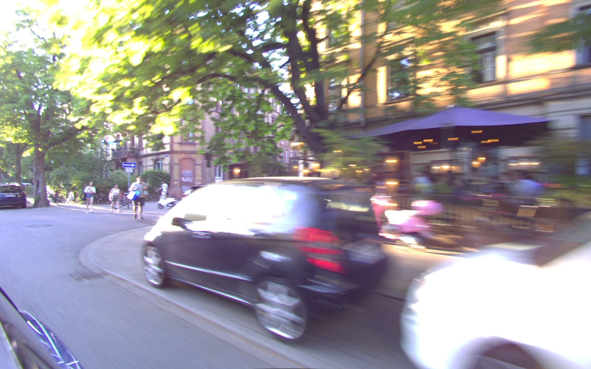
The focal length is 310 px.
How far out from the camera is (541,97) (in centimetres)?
1099

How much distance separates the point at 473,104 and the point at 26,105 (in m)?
22.1

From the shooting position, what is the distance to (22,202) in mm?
20584

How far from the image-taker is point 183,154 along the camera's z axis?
29.1 metres

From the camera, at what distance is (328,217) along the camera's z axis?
432 centimetres

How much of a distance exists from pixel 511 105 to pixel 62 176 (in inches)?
1275

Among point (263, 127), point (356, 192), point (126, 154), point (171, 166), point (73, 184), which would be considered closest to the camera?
point (356, 192)

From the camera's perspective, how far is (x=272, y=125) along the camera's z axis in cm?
1467

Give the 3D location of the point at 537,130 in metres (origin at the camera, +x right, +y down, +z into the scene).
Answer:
(7.19, -1.49, 8.95)

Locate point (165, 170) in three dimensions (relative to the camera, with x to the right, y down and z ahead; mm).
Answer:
(-11988, -1219, 29409)

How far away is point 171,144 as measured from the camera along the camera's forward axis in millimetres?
28819

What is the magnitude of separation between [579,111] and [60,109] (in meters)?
24.3

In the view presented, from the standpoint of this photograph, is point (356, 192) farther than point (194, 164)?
No

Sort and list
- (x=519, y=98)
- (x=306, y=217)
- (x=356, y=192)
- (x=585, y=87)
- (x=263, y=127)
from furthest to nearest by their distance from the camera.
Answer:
(x=263, y=127)
(x=519, y=98)
(x=585, y=87)
(x=306, y=217)
(x=356, y=192)

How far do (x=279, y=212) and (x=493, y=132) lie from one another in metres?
9.02

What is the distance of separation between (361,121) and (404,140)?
460 centimetres

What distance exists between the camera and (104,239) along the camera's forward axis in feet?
29.7

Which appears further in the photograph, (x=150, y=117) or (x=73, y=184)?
(x=73, y=184)

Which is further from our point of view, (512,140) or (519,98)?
(519,98)

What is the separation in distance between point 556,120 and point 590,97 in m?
5.70

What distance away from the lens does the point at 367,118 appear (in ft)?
51.3

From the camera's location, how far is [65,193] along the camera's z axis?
1058 inches

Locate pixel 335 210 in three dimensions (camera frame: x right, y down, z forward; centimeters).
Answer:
(61, 36, 420)
